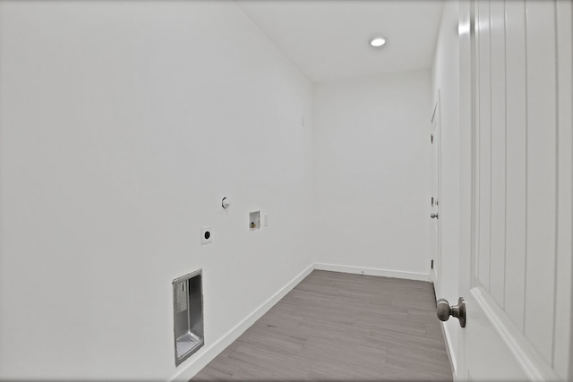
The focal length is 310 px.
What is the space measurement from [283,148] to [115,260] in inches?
85.7

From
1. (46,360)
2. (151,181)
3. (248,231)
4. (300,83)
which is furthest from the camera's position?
(300,83)

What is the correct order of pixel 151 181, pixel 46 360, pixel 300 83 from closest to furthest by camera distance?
pixel 46 360, pixel 151 181, pixel 300 83

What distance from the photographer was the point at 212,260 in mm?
2178

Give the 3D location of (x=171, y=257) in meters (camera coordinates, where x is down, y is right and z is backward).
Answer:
(0.39, -0.67, -1.80)

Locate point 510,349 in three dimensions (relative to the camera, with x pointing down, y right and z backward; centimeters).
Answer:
(25, 35, -48)

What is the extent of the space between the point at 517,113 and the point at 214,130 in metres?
1.96

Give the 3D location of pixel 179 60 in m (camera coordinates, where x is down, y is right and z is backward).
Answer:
(-0.79, -0.65, -1.88)

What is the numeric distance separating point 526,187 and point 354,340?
2.26m

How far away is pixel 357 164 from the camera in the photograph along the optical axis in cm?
416

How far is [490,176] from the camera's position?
594mm

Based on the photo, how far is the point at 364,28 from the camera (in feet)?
9.22

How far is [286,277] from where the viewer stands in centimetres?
343

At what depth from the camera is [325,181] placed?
434 centimetres

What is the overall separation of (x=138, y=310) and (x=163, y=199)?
596 mm

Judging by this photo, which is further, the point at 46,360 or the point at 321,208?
the point at 321,208

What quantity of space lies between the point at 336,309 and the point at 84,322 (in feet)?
7.21

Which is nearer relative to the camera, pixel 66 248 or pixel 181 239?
pixel 66 248

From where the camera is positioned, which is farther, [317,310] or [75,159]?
[317,310]

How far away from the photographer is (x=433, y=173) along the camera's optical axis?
337 cm

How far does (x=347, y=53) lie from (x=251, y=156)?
1687 millimetres

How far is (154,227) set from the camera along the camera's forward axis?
169 cm

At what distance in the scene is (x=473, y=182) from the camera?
717 millimetres
